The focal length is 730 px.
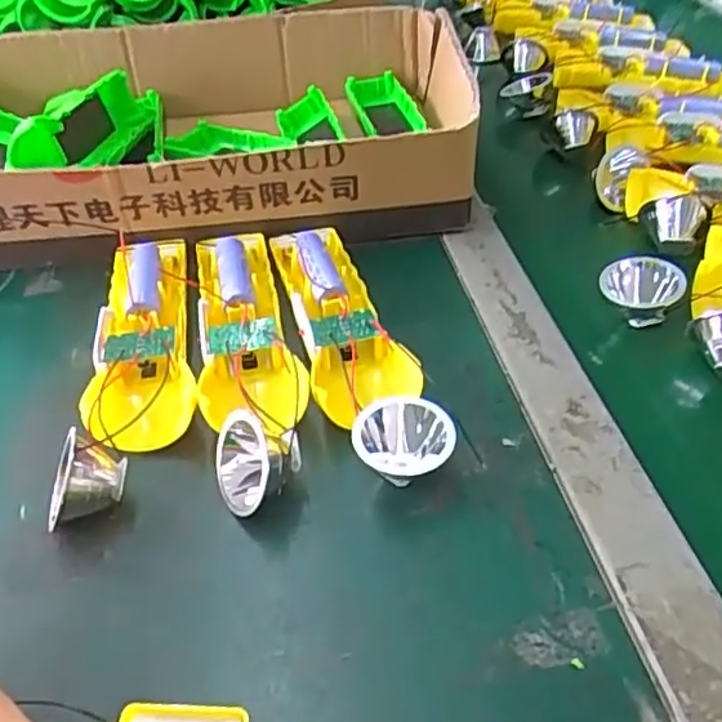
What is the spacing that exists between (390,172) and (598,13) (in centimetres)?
49.0

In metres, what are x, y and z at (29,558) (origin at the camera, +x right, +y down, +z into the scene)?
(-0.139, 0.083, 0.306)

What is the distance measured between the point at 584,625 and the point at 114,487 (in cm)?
20.2

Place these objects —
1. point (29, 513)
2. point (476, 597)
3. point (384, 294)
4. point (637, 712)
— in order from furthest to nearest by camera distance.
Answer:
point (384, 294), point (29, 513), point (476, 597), point (637, 712)

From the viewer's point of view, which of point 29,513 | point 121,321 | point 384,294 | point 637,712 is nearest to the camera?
point 637,712

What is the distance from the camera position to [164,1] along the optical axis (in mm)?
638

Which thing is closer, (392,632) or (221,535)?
(392,632)

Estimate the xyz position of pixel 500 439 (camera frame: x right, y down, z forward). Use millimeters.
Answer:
(67, 37, 350)

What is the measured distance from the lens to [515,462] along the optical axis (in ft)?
1.109

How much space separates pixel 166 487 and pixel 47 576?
0.062 metres

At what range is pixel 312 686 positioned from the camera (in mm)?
266

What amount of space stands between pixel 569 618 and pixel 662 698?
40mm

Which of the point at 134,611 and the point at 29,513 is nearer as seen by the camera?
the point at 134,611

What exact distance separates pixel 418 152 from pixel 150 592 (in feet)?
0.936

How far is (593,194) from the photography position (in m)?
0.540

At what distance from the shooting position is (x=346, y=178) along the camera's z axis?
0.439 m

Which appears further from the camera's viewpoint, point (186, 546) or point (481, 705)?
point (186, 546)

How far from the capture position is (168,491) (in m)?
0.334

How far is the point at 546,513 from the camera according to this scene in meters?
0.317

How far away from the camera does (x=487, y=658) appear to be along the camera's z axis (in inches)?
10.67

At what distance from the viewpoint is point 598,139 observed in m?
0.578

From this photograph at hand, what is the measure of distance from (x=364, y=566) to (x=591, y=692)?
0.318 feet

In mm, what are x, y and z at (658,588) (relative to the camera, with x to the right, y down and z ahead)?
(117, 90, 287)
